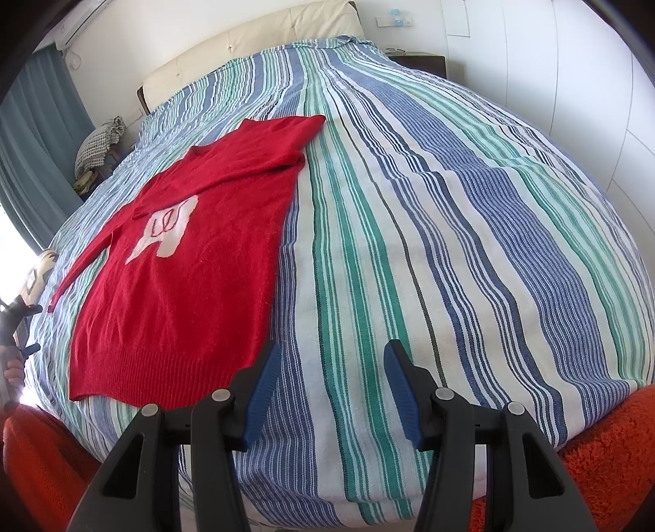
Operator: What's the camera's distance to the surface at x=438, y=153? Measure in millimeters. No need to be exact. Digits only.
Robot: 223
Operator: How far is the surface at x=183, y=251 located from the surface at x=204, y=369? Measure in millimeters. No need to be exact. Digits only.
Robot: 132
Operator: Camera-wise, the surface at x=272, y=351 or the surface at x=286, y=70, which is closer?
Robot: surface at x=272, y=351
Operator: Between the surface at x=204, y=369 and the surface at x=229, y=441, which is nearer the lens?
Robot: surface at x=229, y=441
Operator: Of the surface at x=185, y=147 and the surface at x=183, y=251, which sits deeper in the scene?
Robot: surface at x=185, y=147
